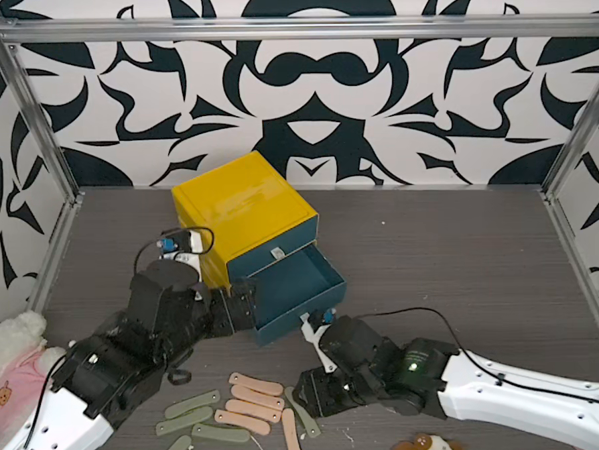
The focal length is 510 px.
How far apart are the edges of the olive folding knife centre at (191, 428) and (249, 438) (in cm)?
10.0
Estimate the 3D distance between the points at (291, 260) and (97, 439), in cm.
50.0
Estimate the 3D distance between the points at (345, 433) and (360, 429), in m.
0.027
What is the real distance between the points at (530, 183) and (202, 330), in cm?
99.8
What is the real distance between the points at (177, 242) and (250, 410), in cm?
39.3
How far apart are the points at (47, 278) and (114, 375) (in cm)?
74.4
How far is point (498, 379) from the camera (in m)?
0.523
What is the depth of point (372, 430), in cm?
87.3
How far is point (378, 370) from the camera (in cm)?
60.8
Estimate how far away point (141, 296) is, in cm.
51.2
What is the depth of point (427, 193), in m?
1.235
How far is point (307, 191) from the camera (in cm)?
127.8
